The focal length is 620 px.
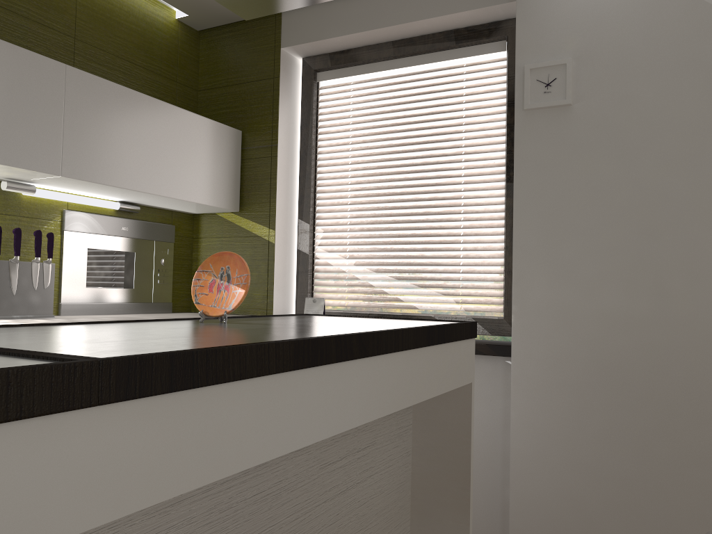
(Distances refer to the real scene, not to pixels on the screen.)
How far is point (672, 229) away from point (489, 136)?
0.95m

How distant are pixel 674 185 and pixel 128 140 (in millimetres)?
2164

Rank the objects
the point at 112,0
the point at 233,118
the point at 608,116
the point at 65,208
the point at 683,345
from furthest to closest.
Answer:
the point at 233,118
the point at 112,0
the point at 65,208
the point at 608,116
the point at 683,345

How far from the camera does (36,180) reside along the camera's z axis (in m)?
2.44

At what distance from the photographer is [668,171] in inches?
87.8

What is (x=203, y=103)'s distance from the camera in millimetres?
3444

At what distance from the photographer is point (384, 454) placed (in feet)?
6.18

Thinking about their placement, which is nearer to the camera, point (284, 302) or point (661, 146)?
point (661, 146)

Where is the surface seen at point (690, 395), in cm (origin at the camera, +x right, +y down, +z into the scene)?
(117, 45, 216)

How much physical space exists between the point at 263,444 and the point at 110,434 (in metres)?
0.32

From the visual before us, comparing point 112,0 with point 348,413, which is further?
point 112,0

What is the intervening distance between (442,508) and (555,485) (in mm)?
598

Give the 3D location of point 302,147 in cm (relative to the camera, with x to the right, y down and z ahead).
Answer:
(-29, -64, 331)

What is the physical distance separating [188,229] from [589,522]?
2.41 metres

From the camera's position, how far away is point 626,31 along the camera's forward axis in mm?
2318

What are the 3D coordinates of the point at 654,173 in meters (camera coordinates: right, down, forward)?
(1.09, -0.34, 2.25)

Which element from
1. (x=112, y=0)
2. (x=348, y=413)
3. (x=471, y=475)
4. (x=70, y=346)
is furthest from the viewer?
(x=112, y=0)

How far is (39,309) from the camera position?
246 centimetres

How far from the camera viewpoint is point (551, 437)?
2.38m

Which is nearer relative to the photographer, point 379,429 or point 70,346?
point 70,346

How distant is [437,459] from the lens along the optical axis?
2.03 meters

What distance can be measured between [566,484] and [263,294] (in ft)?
5.51

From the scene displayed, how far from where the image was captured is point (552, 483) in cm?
237
